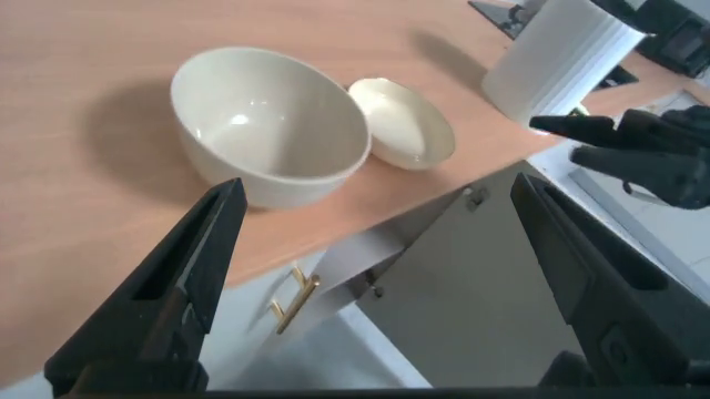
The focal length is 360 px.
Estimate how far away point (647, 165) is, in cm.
25.5
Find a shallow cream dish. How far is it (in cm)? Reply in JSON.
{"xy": [405, 120], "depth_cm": 43.9}
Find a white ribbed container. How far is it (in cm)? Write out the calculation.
Pixel: (560, 55)
Opposite edges: (524, 28), (591, 89)
Apparent size = sqrt((591 - 524)**2 + (89 - 28)**2) = 91 px
Real size ~ 12.6 cm
Distance from the camera = focal length * real size / apparent size = 360 * 12.6 / 91 = 49.8 cm
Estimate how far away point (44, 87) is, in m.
0.260
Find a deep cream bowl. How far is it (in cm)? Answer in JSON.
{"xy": [270, 125], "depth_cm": 31.7}
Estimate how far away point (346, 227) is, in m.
0.306
